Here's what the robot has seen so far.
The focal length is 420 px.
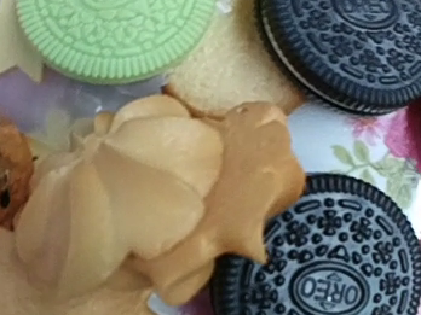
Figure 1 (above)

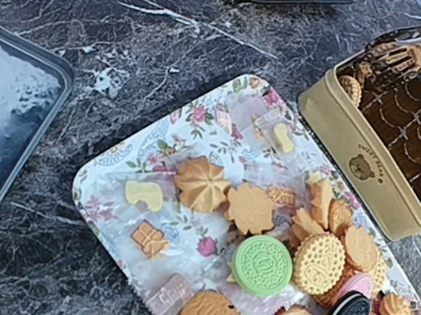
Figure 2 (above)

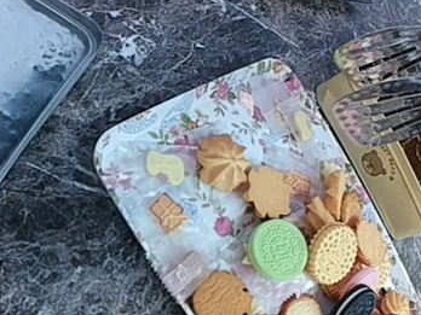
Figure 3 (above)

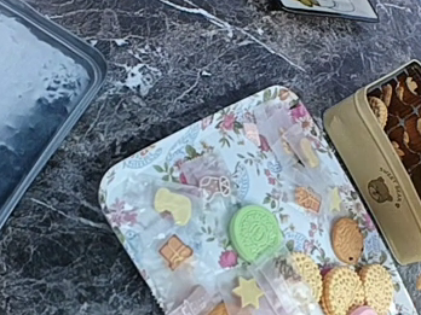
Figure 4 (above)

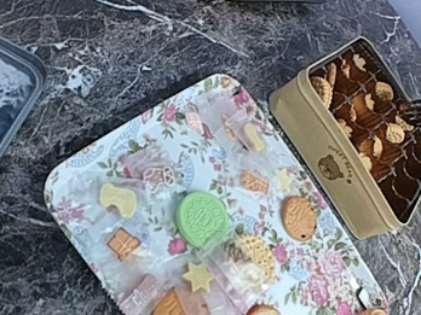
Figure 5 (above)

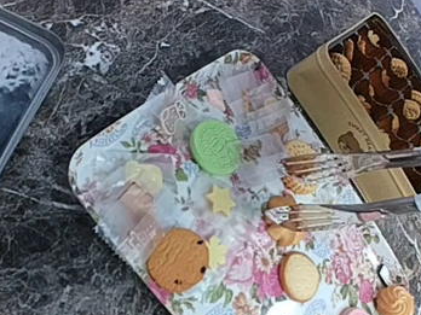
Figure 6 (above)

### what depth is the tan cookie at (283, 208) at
Somewhere near 12.8 in.

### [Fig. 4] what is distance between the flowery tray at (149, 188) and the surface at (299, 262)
My estimate is 5.0 in.

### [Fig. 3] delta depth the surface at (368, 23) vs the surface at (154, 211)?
Just about 10.9 in.

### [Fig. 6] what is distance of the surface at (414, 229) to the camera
Approximately 17.5 in.

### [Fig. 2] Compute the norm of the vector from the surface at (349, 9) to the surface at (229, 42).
Straight line: 10.3 in.

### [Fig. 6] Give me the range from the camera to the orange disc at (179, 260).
Somewhere near 10.3 in.

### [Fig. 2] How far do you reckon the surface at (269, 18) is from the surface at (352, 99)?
My estimate is 5.7 in.

